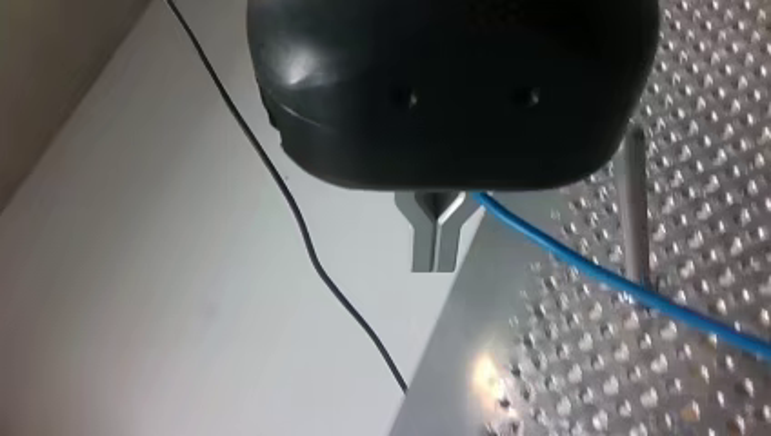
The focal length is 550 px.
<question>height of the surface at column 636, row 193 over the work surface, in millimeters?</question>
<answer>about 116 mm</answer>
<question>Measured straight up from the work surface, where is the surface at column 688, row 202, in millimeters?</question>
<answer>about 0 mm</answer>
